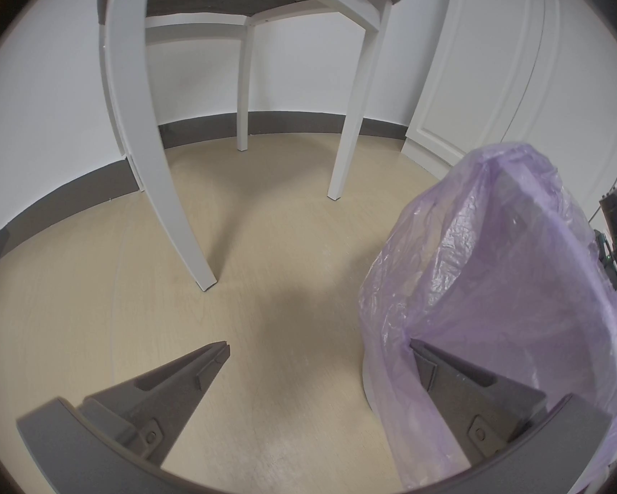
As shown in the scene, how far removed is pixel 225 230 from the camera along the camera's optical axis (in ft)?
1.071

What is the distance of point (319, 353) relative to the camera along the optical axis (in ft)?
0.710

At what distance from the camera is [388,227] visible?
0.403m

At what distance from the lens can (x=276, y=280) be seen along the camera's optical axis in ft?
0.911

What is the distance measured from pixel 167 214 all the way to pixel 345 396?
275mm

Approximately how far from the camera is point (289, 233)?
344 millimetres

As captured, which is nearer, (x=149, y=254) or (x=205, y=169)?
(x=149, y=254)

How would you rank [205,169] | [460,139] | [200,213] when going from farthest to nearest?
1. [460,139]
2. [205,169]
3. [200,213]

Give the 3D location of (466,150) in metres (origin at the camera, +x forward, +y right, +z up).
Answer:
(0.523, 0.597, 0.371)

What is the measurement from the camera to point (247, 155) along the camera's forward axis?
0.541m

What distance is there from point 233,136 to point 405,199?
0.665m

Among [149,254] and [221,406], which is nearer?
[221,406]

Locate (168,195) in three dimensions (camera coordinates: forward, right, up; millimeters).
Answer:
(134, -120, 45)

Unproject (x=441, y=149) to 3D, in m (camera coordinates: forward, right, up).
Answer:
(0.614, 0.545, 0.407)

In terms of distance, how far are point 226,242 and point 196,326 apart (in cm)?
15.0

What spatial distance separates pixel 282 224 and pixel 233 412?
0.305 meters

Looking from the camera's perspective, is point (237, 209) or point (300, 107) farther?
point (300, 107)

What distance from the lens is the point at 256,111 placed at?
0.608 m

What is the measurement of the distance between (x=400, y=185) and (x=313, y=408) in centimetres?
62.5

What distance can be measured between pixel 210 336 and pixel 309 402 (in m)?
0.148

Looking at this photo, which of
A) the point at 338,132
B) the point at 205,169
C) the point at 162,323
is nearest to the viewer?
the point at 162,323

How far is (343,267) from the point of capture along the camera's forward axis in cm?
31.2

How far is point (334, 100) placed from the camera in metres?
0.695
